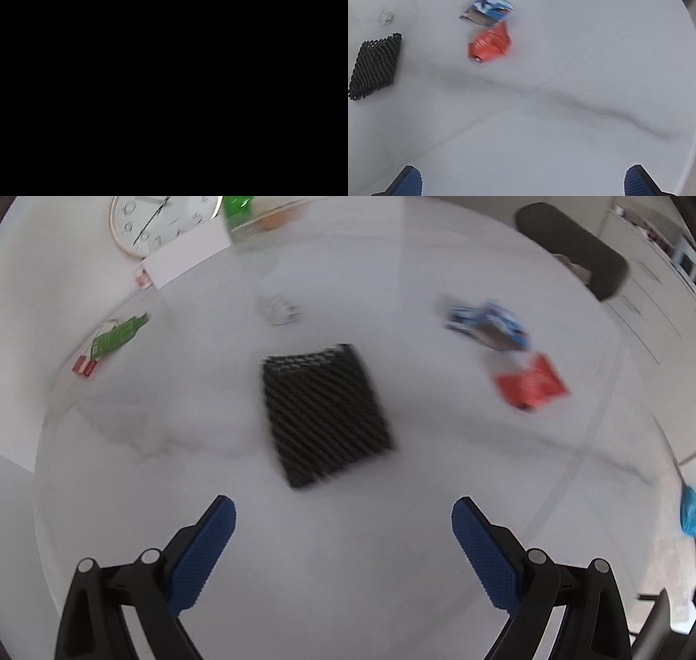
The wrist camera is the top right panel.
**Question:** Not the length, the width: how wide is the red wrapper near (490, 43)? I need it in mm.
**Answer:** 48 mm.

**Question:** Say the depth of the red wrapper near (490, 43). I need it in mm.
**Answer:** 352 mm.

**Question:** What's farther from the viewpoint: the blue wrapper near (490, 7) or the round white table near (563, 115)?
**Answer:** The blue wrapper.

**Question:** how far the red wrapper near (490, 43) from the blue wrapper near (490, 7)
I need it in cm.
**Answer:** 8.1 cm.

